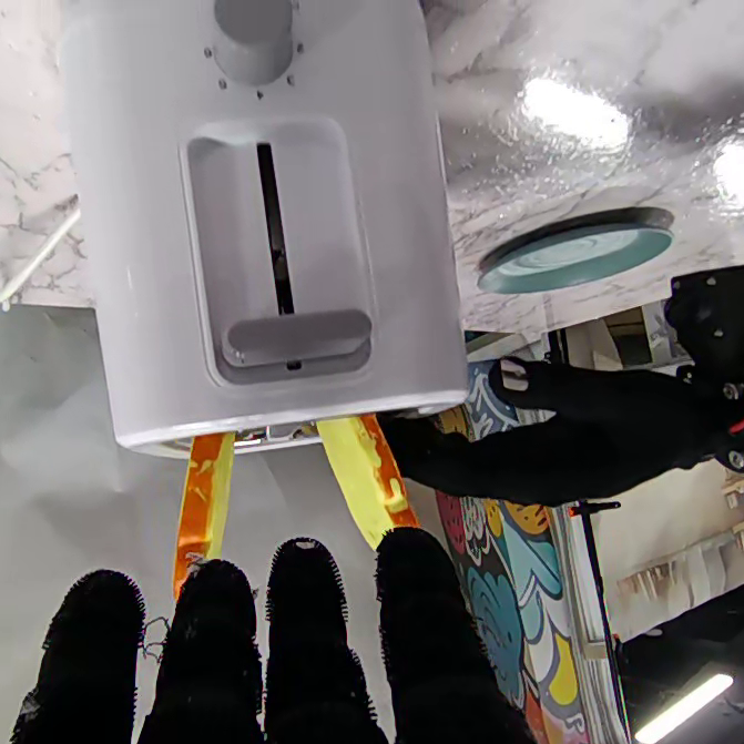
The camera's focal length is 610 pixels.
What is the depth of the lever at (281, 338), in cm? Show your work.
Real span ≈ 4.6 cm
Edge pixels: (222, 346), (371, 328)
Span in pixels = √((371 − 222)² + (346 − 328)²) = 150 px
Depth = focal length × real span / span in pixels = 610 × 4.6 / 150 = 18.7 cm
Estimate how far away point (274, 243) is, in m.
0.204
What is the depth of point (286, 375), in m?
0.194
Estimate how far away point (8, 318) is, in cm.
85.5
